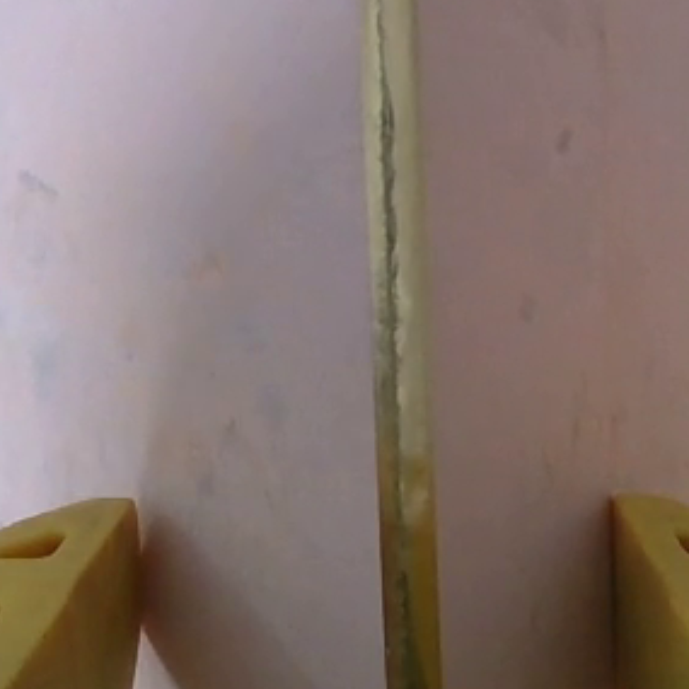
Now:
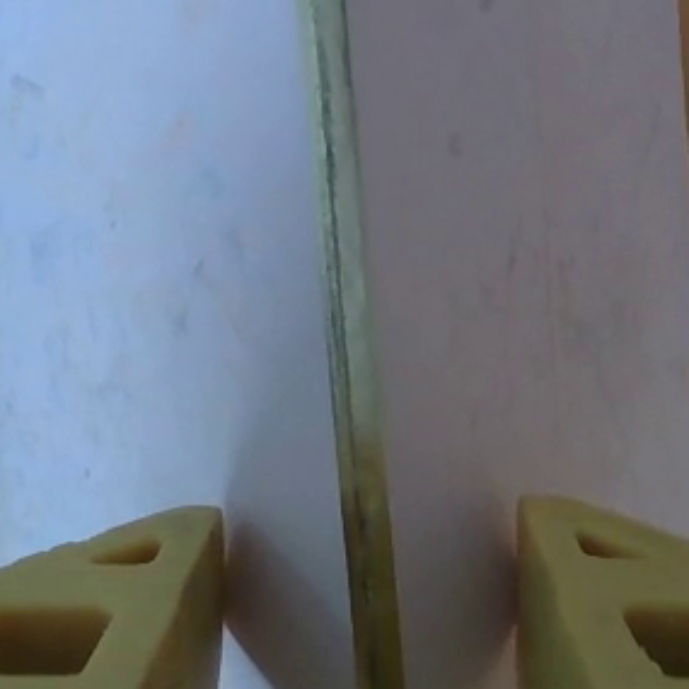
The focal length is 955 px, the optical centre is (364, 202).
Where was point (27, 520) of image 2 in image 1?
hidden
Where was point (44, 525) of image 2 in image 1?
hidden
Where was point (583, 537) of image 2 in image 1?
on the gripper
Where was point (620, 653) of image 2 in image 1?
on the gripper
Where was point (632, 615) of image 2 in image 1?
on the gripper
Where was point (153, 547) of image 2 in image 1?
on the gripper
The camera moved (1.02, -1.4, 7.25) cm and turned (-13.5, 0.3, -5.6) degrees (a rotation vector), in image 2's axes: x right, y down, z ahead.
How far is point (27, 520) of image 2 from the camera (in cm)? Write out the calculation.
Match in image 1: hidden, so can't triangulate
Depth ≈ 12.6 cm
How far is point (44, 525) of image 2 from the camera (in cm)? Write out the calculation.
Match in image 1: hidden, so can't triangulate
Depth ≈ 12.3 cm
